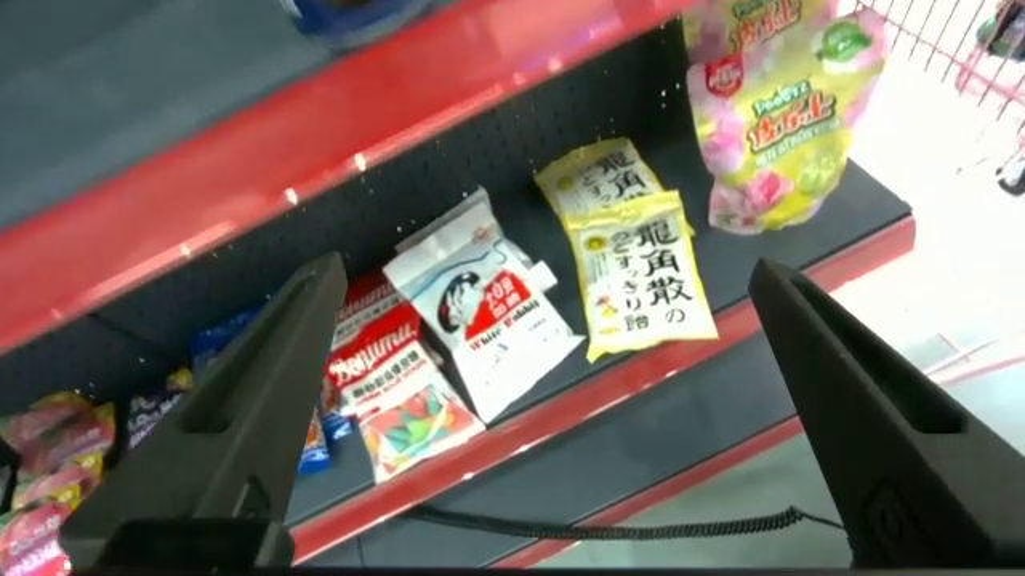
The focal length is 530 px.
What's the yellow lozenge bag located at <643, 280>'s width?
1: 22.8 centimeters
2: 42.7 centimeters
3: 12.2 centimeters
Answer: 3
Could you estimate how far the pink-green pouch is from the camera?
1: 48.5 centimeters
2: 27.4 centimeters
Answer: 1
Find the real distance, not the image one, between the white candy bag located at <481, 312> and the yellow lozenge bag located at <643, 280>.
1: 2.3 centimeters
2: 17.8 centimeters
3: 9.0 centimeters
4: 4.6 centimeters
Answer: 2
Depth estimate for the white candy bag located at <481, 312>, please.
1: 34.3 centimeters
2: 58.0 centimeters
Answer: 2
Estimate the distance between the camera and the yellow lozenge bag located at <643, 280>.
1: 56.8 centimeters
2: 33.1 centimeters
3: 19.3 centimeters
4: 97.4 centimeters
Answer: 1
